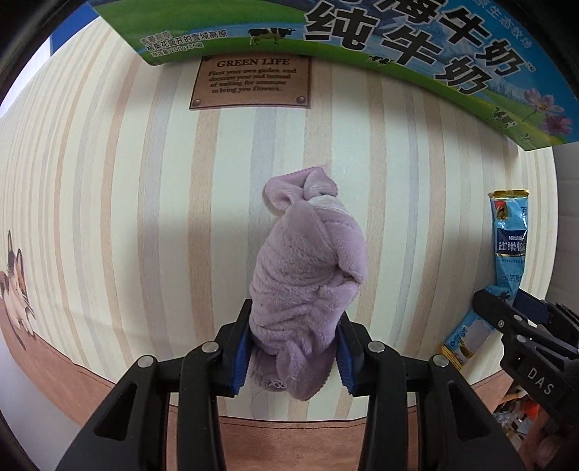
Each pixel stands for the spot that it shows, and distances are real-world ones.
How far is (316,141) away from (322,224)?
1.83 inches

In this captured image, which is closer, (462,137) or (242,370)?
(242,370)

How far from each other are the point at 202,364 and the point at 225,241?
0.203ft

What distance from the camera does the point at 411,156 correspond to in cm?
10.5

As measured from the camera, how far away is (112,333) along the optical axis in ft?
0.382

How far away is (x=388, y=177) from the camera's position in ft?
0.350

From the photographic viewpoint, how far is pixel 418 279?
115 mm

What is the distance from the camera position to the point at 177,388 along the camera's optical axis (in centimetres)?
6.1

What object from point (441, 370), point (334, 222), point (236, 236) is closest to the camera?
point (441, 370)

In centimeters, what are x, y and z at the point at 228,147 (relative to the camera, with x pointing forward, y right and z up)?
(10.3, -3.1, 5.0)

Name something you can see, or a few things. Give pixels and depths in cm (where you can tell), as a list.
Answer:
- striped tablecloth [127, 217]: 10.6 cm
- milk carton box [416, 47]
- brown plaque reading GREEN LIFE [252, 82]: 9.8 cm

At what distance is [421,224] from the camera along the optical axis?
111mm

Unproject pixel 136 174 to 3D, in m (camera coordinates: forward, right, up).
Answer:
(0.102, -0.090, 0.042)

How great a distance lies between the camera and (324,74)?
0.322ft

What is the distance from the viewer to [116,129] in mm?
97

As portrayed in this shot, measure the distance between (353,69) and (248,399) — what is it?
22.0 cm

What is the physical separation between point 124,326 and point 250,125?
15.2 cm

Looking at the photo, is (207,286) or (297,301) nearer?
(297,301)
